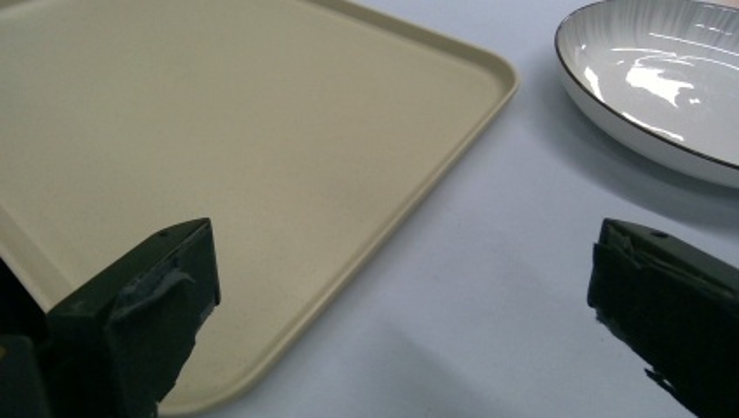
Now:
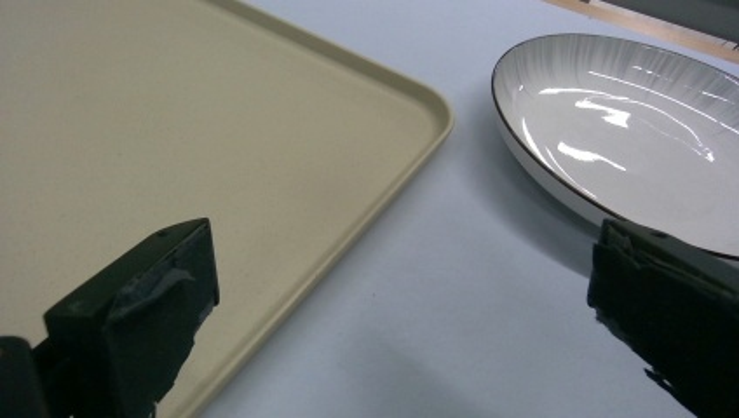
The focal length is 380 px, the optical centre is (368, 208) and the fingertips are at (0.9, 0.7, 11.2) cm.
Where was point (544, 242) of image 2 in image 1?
[618, 185]
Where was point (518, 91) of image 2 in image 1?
[581, 51]
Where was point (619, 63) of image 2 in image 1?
[680, 23]
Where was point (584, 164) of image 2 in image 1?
[653, 115]
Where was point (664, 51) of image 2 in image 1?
[729, 9]
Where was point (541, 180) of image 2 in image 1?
[611, 128]
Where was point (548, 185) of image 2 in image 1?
[618, 132]
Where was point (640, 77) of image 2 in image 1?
[703, 35]
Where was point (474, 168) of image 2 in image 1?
[542, 121]
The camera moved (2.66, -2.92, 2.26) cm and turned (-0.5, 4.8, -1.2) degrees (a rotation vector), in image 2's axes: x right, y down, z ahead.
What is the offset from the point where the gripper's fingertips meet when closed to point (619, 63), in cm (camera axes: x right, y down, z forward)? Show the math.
In image 1: (680, 23)
Lens distortion: small
Without the rotation = (680, 23) rotated by (0.5, -4.8, 1.2) degrees = (635, 36)
Shift in y = 36 - 63 = -27 px
Pixels from centre = 36 - 208 = -172 px
Depth = (focal length * move down - pixels from centre * move ahead) / shift = (380 * (-2.92) - (-172) * 2.26) / (-27) = (-1109.6 - (-388.72)) / (-27) = -720.88 / (-27) = 26.7 cm
Right of the camera: about 17.8 cm
Down from the camera: about -10.3 cm
From the fingertips = (right, down, depth) - fingertips = (17.8, -10.3, 26.7) - (0.9, 0.7, 11.2) = (16.9, -11.0, 15.5) cm
Is that point where the fingertips would close? no
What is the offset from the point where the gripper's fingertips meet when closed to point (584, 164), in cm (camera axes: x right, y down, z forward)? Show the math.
In image 1: (653, 115)
Lens distortion: small
Without the rotation = (653, 115) rotated by (0.5, -4.8, 1.2) degrees = (608, 122)
Shift in y = 122 - 164 = -42 px
Pixels from centre = 122 - 208 = -86 px
Depth = (focal length * move down - pixels from centre * move ahead) / shift = (380 * (-2.92) - (-86) * 2.26) / (-42) = (-1109.6 - (-194.36)) / (-42) = -915.24 / (-42) = 21.8 cm
Right of the camera = (x - centre x) * depth / focal length = (584 - 368) * 21.8 / 380 = 12.4 cm
Down from the camera = (y - centre y) * depth / focal length = (164 - 208) * 21.8 / 380 = -2.5 cm
From the fingertips = (right, down, depth) - fingertips = (12.4, -2.5, 21.8) - (0.9, 0.7, 11.2) = (11.5, -3.2, 10.6) cm
Is that point where the fingertips would close? no
